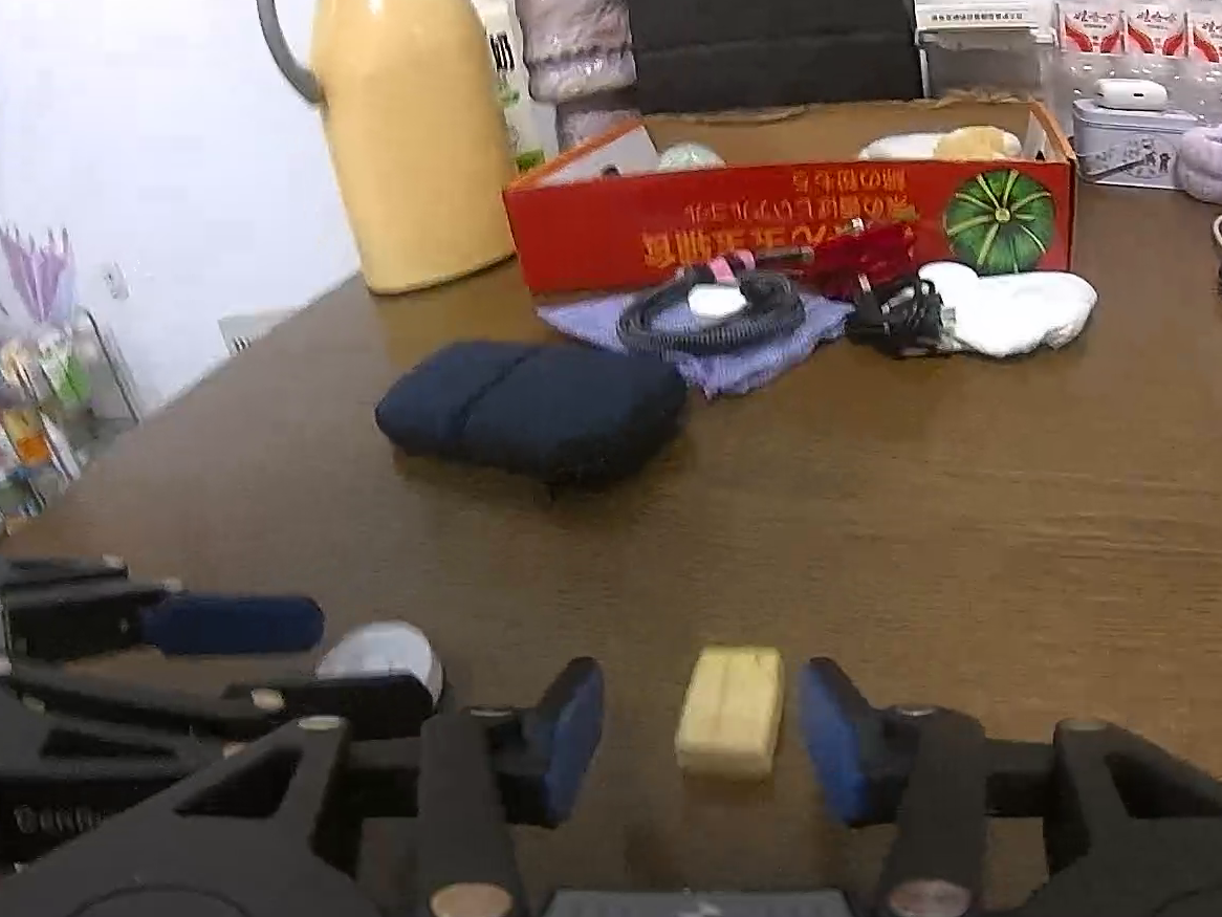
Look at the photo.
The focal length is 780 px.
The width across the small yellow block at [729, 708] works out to 0.024 m.
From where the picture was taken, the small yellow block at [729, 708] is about 0.180 m away.
